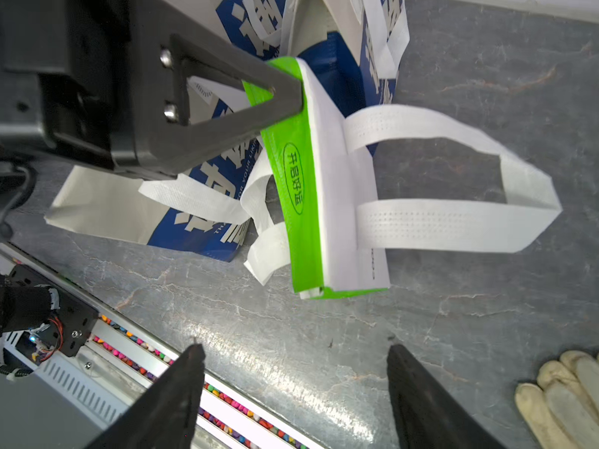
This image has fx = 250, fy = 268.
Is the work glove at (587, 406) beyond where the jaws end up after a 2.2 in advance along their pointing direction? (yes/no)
Yes
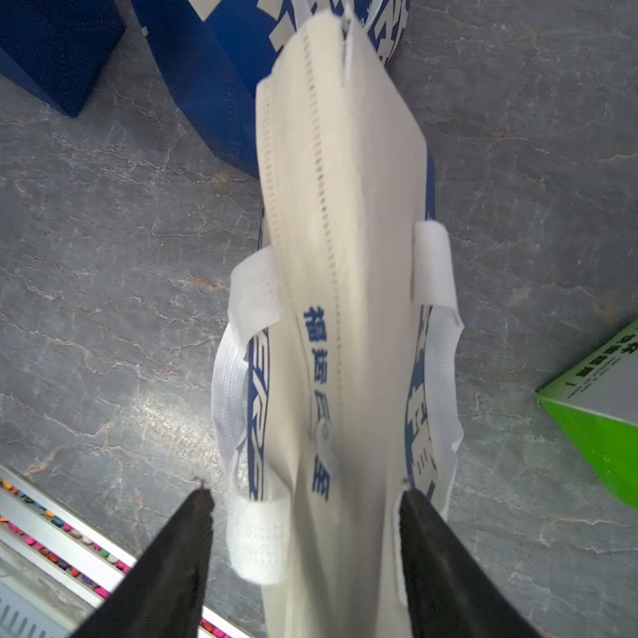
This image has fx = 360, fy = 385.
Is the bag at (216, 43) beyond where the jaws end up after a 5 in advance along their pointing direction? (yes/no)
Yes
